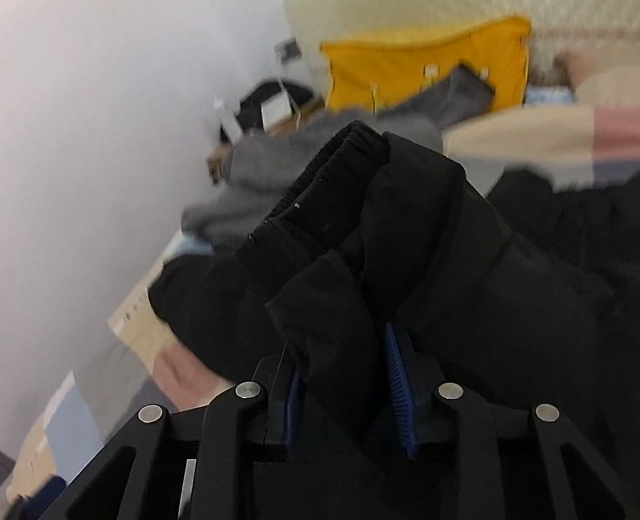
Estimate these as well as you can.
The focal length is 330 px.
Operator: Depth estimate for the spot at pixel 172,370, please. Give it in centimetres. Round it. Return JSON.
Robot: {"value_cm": 44}
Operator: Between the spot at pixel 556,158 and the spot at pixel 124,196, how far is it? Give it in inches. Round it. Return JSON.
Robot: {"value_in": 52}
